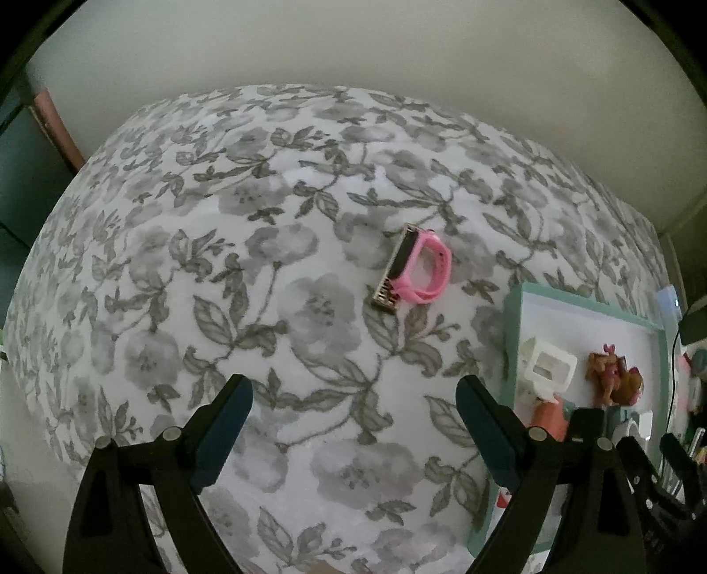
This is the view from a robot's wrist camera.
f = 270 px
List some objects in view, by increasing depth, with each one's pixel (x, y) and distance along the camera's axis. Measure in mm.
1. orange plastic object: [549, 416]; 160 mm
2. white plastic part: [549, 370]; 172 mm
3. pink wristwatch: [396, 284]; 190 mm

